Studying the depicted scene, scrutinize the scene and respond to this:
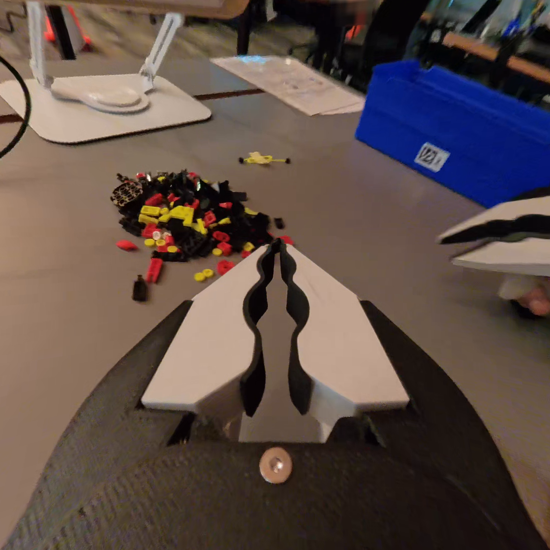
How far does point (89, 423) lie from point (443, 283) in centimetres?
31.9

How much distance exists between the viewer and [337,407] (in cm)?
6.6

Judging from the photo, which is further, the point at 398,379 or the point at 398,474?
the point at 398,379

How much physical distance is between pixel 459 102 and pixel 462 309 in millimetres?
471

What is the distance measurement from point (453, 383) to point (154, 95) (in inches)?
20.49

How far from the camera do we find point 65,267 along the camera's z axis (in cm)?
21.7

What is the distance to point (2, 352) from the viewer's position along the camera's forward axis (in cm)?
17.2

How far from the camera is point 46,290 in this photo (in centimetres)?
20.2

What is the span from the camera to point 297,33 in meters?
4.17

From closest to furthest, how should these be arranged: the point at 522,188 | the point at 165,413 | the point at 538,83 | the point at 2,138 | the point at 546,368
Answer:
1. the point at 165,413
2. the point at 546,368
3. the point at 2,138
4. the point at 522,188
5. the point at 538,83

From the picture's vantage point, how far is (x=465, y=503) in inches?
1.76

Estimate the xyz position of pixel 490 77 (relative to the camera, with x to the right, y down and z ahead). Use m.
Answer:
(1.006, -0.918, 1.267)

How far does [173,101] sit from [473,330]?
498 mm

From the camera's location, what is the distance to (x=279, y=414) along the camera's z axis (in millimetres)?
179

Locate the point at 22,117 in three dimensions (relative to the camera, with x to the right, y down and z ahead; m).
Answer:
(-0.288, -0.179, 0.324)

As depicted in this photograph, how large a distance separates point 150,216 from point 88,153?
131 millimetres

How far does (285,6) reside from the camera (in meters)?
1.92

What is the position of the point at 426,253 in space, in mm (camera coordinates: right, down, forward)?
(177, -25, 318)

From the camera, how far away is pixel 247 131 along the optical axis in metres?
0.42

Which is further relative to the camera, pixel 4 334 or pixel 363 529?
pixel 4 334

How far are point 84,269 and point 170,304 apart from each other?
0.07 m

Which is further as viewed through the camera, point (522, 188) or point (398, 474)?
point (522, 188)

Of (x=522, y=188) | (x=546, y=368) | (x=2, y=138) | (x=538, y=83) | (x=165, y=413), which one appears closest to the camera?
(x=165, y=413)
